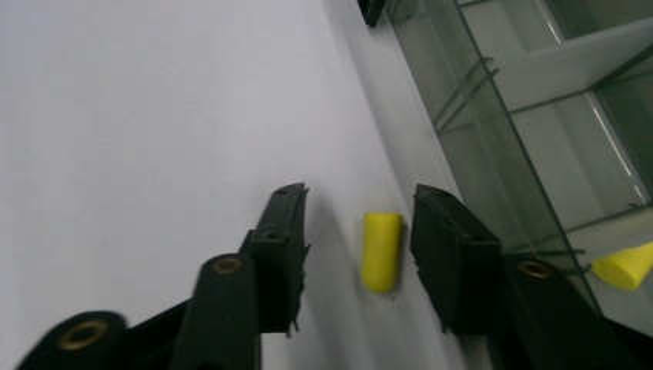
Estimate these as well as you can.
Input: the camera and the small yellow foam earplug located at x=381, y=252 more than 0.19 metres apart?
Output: no
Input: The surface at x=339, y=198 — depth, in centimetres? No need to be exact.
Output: 12 centimetres
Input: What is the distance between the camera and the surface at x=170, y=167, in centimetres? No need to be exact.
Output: 12 centimetres
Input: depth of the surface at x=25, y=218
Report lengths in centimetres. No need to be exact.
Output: 11 centimetres
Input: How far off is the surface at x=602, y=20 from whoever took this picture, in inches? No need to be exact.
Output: 4 inches
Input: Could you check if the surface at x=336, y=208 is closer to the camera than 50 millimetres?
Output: no
